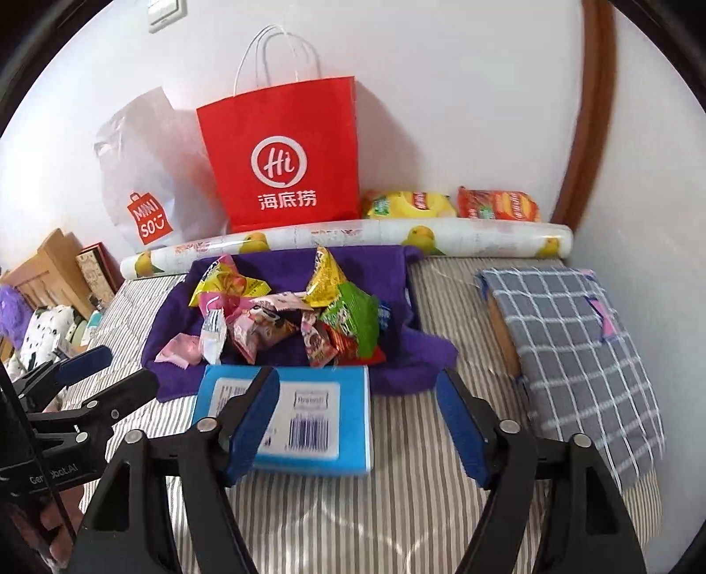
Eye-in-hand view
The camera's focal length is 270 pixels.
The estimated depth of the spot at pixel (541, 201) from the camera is 489 millimetres.
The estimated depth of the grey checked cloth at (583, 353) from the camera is 246 millimetres.
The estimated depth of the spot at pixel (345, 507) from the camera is 186 millimetres.
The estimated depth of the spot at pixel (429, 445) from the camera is 224 millimetres.
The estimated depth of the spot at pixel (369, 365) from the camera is 284 millimetres.
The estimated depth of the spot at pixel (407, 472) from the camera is 207 millimetres.
